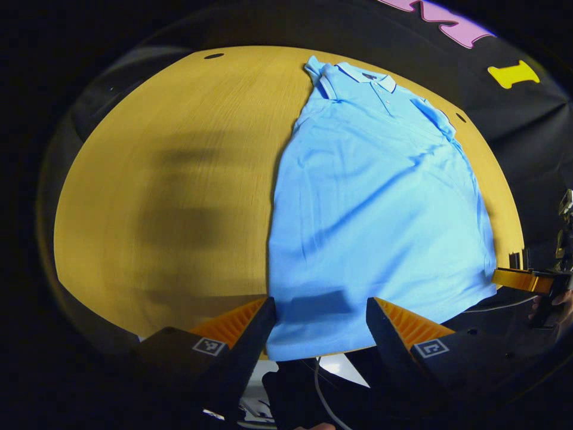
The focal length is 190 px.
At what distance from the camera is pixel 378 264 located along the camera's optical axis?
6.21 inches

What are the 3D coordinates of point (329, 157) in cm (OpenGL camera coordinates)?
(4.2, 6.9, -19.0)

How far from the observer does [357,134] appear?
0.699 feet

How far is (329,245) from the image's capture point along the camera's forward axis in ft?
0.515

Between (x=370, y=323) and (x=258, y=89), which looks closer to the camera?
(x=370, y=323)

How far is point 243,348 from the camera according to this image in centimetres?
7.6

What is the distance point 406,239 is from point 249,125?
0.729ft

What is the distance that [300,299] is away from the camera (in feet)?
0.458

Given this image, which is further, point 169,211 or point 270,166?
point 270,166

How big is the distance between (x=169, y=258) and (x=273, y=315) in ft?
0.324

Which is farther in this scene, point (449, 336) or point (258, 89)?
point (258, 89)

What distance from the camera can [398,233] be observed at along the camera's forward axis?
0.563ft

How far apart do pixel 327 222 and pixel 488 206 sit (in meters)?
0.387

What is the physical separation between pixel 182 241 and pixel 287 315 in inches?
4.23

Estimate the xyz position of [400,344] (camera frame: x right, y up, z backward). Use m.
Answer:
(0.053, -0.077, -0.064)

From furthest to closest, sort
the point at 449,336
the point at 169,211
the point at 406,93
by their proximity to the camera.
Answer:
the point at 406,93, the point at 169,211, the point at 449,336

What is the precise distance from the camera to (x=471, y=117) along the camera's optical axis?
444 millimetres

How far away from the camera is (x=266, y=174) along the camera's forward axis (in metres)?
0.174

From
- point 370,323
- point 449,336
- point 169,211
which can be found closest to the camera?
point 449,336

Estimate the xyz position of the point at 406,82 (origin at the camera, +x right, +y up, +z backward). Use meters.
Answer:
(0.341, 0.494, -0.381)

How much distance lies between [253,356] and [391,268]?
148mm

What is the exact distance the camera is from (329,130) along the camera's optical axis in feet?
0.678

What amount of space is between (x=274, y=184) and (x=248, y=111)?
12.4cm
